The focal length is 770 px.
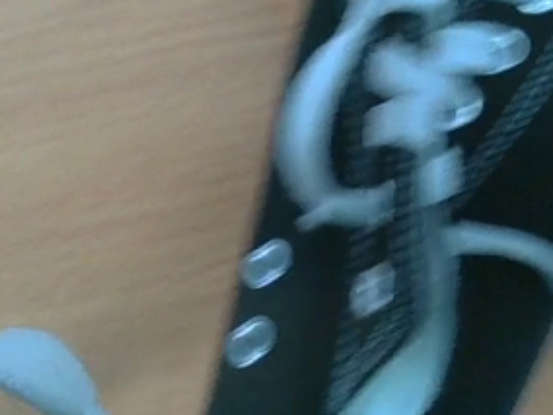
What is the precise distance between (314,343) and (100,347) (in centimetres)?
8.3

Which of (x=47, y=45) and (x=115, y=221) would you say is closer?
(x=115, y=221)

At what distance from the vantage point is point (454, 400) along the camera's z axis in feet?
0.51

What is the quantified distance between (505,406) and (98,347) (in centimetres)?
11.7

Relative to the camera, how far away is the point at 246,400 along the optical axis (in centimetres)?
17.0

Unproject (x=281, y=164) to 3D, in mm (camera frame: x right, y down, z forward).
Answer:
(2, -10, 180)

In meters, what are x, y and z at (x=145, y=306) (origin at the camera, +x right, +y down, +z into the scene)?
(-0.036, 0.027, 0.220)

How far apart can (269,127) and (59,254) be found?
7.3 centimetres

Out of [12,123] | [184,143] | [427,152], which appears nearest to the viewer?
[427,152]

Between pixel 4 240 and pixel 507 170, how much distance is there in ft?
0.50

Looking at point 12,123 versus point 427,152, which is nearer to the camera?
point 427,152

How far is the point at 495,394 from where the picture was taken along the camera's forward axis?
0.16 metres

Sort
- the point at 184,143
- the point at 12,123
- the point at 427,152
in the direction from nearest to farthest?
the point at 427,152 < the point at 184,143 < the point at 12,123

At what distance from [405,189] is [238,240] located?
7.8 cm

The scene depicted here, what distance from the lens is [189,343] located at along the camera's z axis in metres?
0.21

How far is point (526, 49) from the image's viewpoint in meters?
0.16

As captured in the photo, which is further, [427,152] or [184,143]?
[184,143]

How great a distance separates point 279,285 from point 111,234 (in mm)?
74

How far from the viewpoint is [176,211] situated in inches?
8.72

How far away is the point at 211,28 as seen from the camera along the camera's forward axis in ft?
0.75

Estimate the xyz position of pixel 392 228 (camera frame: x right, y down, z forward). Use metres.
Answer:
(0.023, 0.004, 0.147)

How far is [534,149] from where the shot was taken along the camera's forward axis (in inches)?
6.40

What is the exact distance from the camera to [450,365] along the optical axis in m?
0.16
